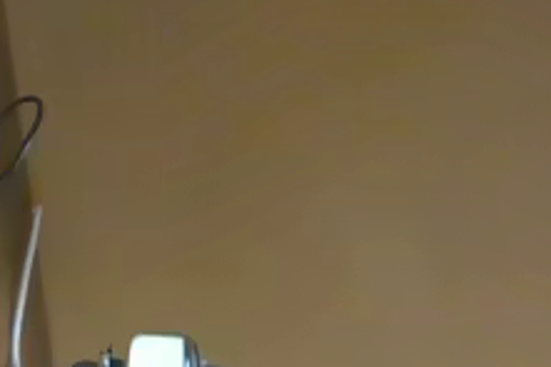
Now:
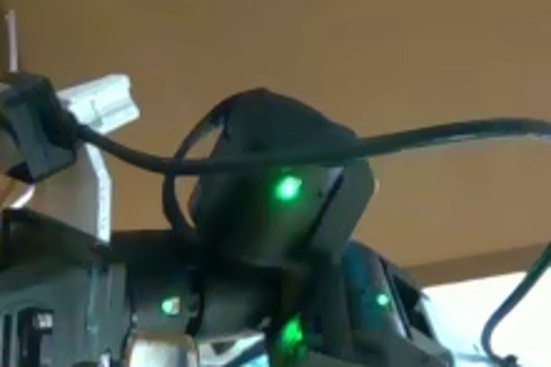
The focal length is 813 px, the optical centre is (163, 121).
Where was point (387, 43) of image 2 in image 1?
[391, 307]
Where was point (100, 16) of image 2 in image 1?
[122, 227]
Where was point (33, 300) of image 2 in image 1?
out of view
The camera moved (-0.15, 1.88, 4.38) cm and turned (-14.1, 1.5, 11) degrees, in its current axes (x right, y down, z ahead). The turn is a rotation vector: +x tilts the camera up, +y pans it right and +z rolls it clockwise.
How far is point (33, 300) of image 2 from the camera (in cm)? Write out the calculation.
Match in image 1: out of view, so can't triangulate
Estimated depth ≈ 28.7 cm
